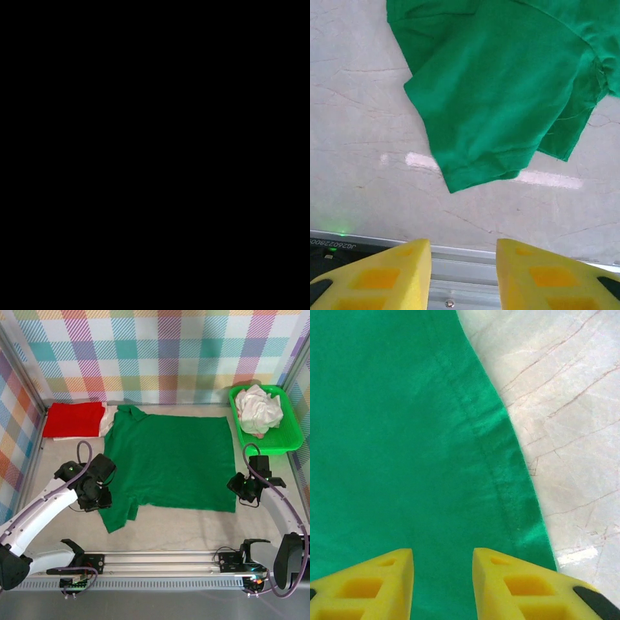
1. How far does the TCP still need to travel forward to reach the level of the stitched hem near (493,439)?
2.6 in
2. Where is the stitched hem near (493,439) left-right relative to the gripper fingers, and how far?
Right: 1.1 in
